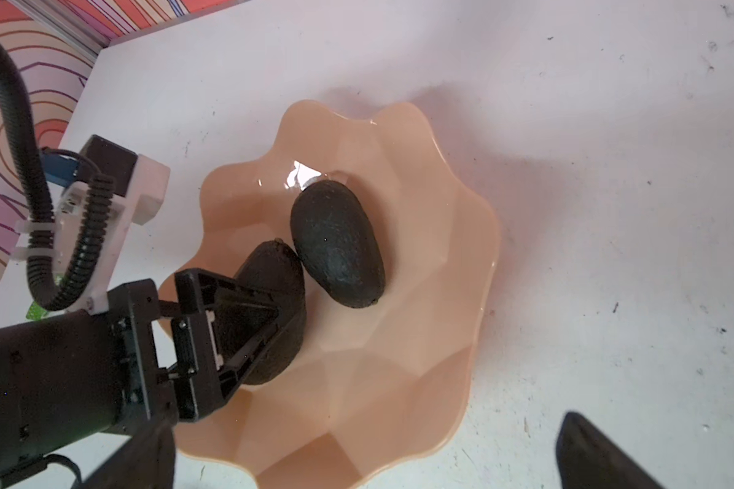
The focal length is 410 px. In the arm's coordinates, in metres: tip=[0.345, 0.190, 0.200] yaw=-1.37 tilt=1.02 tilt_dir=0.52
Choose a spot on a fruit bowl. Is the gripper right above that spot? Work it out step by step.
Fruit bowl: pixel (364, 406)
Spot straight below the gripper: (501, 431)
Error right in the image ≈ -0.081 m
Error up in the image ≈ 0.013 m
Image right, in the arm's axes = (cos(yaw), sin(yaw)) = (cos(-1.37), sin(-1.37)) = (0.199, -0.980)
Image up, in the arm's axes = (-sin(yaw), cos(yaw)) = (0.980, 0.199)
Move = error right × image right + error up × image up = -0.081 × (0.199, -0.980) + 0.013 × (0.980, 0.199) = (-0.003, 0.082) m
Goal = tip + move = (0.345, 0.190) + (-0.003, 0.082) = (0.342, 0.272) m
Length of the move = √((-0.003)² + 0.082²) = 0.082 m
Lined up (within 0.02 m)? 0.082 ≥ 0.02, so no
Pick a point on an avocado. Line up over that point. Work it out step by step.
Avocado: pixel (331, 226)
Spot straight below the gripper: (501, 431)
Error right in the image ≈ -0.089 m
Error up in the image ≈ 0.119 m
Image right, in the arm's axes = (cos(yaw), sin(yaw)) = (cos(-1.37), sin(-1.37)) = (0.199, -0.980)
Image up, in the arm's axes = (-sin(yaw), cos(yaw)) = (0.980, 0.199)
Move = error right × image right + error up × image up = -0.089 × (0.199, -0.980) + 0.119 × (0.980, 0.199) = (0.099, 0.111) m
Goal = tip + move = (0.345, 0.190) + (0.099, 0.111) = (0.444, 0.301) m
Length of the move = √(0.099² + 0.111²) = 0.149 m
Lined up already (within 0.02 m)? 0.149 ≥ 0.02, so no
